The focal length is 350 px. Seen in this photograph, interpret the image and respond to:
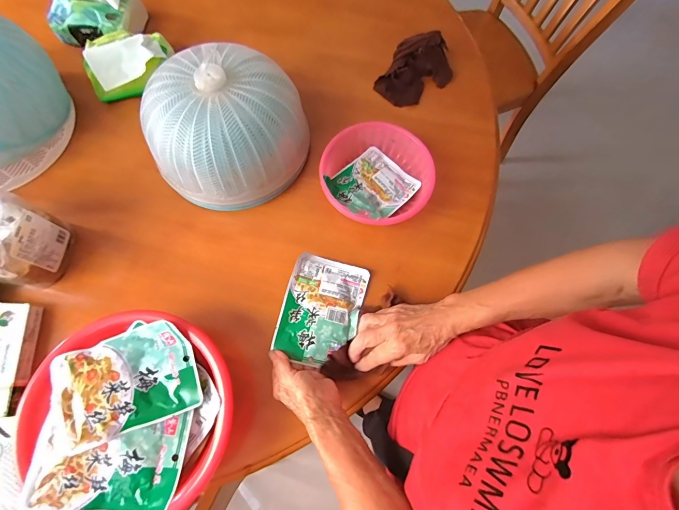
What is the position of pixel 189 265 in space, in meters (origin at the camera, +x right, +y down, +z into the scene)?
(-0.225, 0.015, 0.518)

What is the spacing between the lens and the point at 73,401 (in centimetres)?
38.0

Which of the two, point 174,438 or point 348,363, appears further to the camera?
point 348,363

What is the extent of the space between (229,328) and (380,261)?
9.49 inches

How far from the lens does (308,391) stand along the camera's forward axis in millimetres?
397

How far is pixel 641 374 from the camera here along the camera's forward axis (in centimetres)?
19.8

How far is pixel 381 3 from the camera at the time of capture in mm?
703

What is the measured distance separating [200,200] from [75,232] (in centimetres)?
19.5

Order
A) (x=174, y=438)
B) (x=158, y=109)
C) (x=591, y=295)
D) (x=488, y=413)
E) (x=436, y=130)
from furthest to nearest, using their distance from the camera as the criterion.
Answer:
1. (x=436, y=130)
2. (x=158, y=109)
3. (x=174, y=438)
4. (x=591, y=295)
5. (x=488, y=413)

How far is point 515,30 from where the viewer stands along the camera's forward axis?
3.557ft

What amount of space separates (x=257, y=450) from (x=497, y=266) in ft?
4.722

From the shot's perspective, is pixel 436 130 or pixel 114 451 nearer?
pixel 114 451

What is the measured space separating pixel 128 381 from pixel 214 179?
27.2 cm

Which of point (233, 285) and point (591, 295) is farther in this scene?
point (233, 285)

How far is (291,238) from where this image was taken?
1.741ft

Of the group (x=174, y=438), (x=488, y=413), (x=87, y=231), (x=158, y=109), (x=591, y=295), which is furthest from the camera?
(x=87, y=231)

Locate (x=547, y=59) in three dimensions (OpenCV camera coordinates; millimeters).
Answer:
(619, -584, 1033)

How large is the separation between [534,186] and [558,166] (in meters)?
0.119

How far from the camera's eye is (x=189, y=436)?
1.324 ft

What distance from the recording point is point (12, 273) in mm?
452

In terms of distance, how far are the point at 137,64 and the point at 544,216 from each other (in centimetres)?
160.6

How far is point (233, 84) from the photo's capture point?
0.465 m

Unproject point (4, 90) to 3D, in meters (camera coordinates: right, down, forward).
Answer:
(-0.463, -0.228, 0.478)
